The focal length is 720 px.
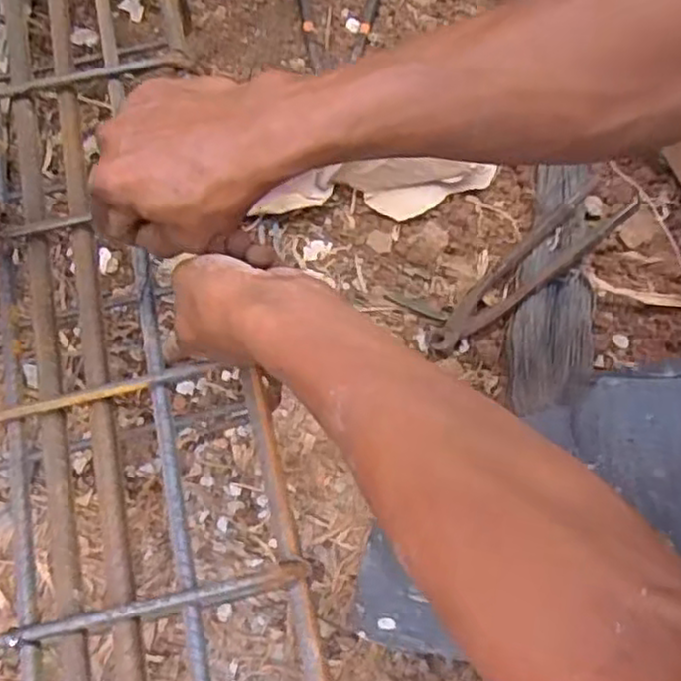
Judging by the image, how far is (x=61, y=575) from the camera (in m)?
0.397

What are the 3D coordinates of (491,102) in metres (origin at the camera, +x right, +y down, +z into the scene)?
(0.066, -0.104, 0.315)

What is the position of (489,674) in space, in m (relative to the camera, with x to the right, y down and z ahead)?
(0.045, 0.100, 0.216)

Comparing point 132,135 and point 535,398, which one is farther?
point 535,398

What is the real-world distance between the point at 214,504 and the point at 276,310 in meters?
0.325

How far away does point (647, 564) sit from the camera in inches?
8.46

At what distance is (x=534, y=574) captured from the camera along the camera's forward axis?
21.5 cm

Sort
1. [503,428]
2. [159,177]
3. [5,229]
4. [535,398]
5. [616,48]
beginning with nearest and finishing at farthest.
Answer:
[503,428] < [616,48] < [159,177] < [5,229] < [535,398]

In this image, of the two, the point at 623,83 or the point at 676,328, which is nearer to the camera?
the point at 623,83

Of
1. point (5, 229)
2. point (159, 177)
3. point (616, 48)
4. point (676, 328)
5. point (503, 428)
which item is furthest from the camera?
point (676, 328)

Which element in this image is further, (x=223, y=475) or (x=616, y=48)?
(x=223, y=475)

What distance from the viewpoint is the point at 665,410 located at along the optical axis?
0.356 m

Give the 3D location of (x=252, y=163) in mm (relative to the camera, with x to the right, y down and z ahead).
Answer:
(-41, -83, 338)

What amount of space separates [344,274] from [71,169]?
0.273m

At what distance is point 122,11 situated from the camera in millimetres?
765

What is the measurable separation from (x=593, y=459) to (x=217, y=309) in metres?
0.195

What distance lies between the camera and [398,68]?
32.2 cm

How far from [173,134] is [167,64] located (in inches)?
8.43

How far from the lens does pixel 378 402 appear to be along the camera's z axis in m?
0.278

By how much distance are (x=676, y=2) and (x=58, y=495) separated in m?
0.395

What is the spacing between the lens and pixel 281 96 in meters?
0.338

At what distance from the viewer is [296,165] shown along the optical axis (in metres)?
0.337

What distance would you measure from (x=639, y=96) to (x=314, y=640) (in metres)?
0.309
